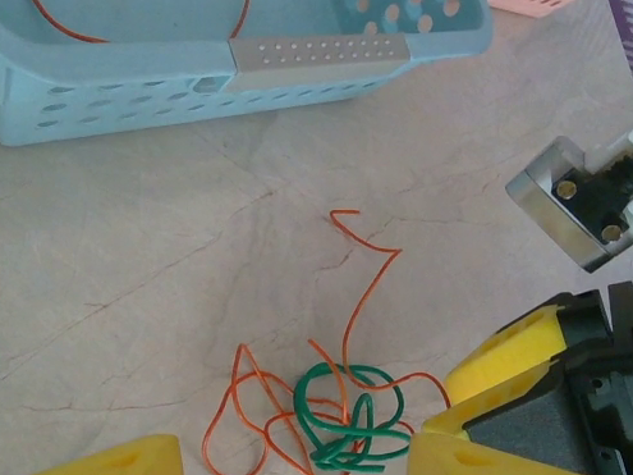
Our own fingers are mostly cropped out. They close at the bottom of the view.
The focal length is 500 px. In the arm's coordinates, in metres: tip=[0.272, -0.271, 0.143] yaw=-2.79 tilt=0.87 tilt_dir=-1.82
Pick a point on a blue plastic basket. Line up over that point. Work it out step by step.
Blue plastic basket: pixel (356, 45)
Going straight down, the gripper lands at: (115, 425)
Offset right in the picture ≈ 0.049 m
Offset up in the picture ≈ 0.129 m
Picture right, in the arm's axes = (cos(yaw), sin(yaw)) = (cos(-2.79), sin(-2.79)) = (-0.939, -0.344)
Picture up, in the arm's axes = (-sin(yaw), cos(yaw)) = (0.344, -0.939)
Move = offset right * picture right + offset up * picture up = 0.049 * (-0.939, -0.344) + 0.129 * (0.344, -0.939) = (-0.002, -0.138) m
New position = tip + move = (0.272, -0.271) + (-0.002, -0.138) = (0.270, -0.409) m
Length of the move = sqrt((-0.002)^2 + (-0.138)^2) = 0.138 m
Lined up before the move (within 0.02 m)? 0.138 >= 0.02, so no
